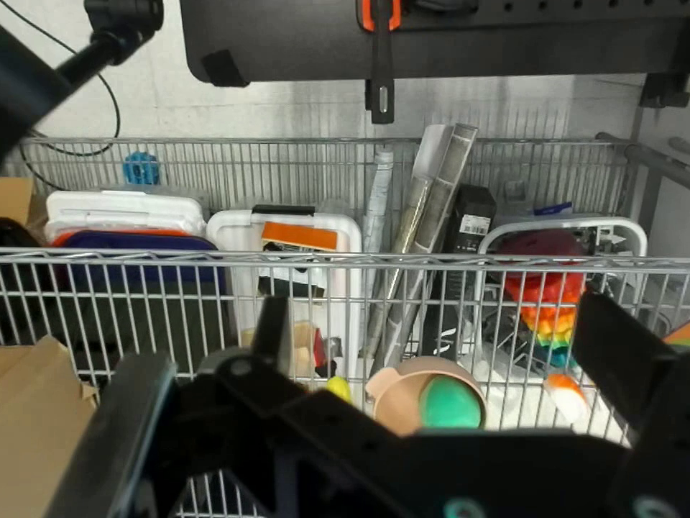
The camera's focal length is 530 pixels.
What is the distance between the camera and the surface at [626, 175]?
Answer:
113.9 cm.
For the surface at [370, 434] and the plushy at pixel [451, 402], whose distance to the camera is larger?
Answer:
The plushy at pixel [451, 402].
What's the distance from my viewpoint to the surface at [179, 161]?
Answer:
122.0 cm.
